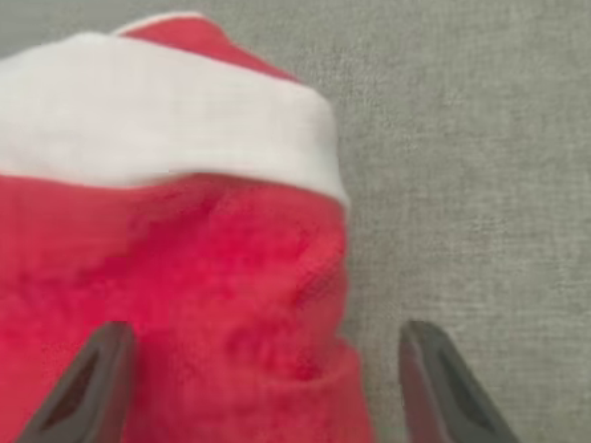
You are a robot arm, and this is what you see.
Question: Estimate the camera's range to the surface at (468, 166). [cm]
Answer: Its depth is about 15.0 cm.

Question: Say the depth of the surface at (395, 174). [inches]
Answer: Estimated at 6.1 in.

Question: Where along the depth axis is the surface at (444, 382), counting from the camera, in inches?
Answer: Estimated at 3.7 in.

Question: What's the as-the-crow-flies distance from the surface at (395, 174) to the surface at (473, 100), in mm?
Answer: ~27 mm

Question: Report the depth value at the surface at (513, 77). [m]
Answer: Looks like 0.162 m.

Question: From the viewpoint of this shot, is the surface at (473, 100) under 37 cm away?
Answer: yes

